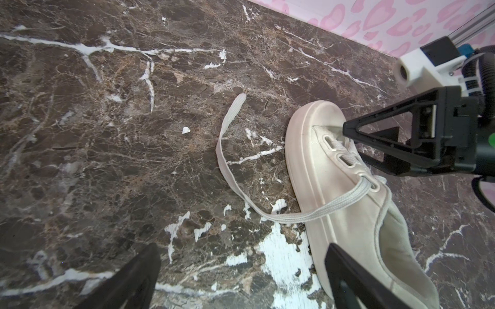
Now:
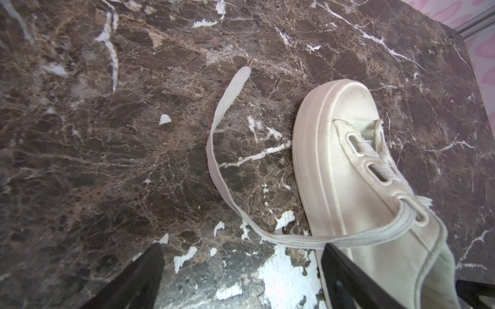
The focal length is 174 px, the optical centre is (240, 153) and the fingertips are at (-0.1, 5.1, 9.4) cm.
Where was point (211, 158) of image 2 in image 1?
[220, 156]
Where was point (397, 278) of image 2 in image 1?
[362, 231]
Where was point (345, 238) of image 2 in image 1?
[324, 206]
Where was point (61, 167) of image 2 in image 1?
[117, 161]
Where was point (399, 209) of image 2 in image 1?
[359, 180]
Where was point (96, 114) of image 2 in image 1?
[139, 127]
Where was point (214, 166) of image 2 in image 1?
[223, 162]
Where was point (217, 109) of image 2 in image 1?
[223, 122]
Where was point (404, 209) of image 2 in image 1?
[362, 181]
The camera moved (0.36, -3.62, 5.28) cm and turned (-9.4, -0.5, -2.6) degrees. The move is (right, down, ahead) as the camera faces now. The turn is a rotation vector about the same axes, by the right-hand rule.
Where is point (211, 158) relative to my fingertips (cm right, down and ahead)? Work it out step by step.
Same point in image 1: (220, 156)
Lens distortion: small
Corrected for the turn = (220, 156) rotated by (9.4, 0.5, 2.6) degrees = (222, 126)
Parallax in y = 126 - 158 = -32 px
Pixels from centre = 126 - 153 = -27 px
Depth = (focal length × move down - pixels from centre × move ahead) / parallax = (174 × (-3.62) - (-27) × 5.28) / (-32) = (-629.88 - (-142.56)) / (-32) = -487.32 / (-32) = 15.2 cm
Right of the camera = (x - centre x) × depth / focal length = (211 - 240) × 15.2 / 174 = -2.5 cm
Down from the camera = (y - centre y) × depth / focal length = (158 - 153) × 15.2 / 174 = 0.4 cm
Offset = (right, down, depth) - fingertips = (-2.5, 0.4, 15.2) - (-0.1, 5.1, 9.4) = (-2.4, -4.7, 5.8) cm
Between the fingers? no
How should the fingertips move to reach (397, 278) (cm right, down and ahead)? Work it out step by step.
Same point in image 1: (362, 231)
Lens distortion: small
Corrected for the turn = (362, 231) rotated by (9.4, 0.5, 2.6) degrees = (354, 204)
Parallax in y = 204 - 278 = -74 px
Pixels from centre = 204 - 153 = 51 px
Depth = (focal length × move down - pixels from centre × move ahead) / parallax = (174 × (-3.62) - 51 × 5.28) / (-74) = (-629.88 - 269.28) / (-74) = -899.16 / (-74) = 12.2 cm
Right of the camera ≈ 11.1 cm
Down from the camera ≈ 8.2 cm
Offset = (right, down, depth) - fingertips = (11.1, 8.2, 12.2) - (-0.1, 5.1, 9.4) = (11.2, 3.1, 2.8) cm
Between the fingers? no
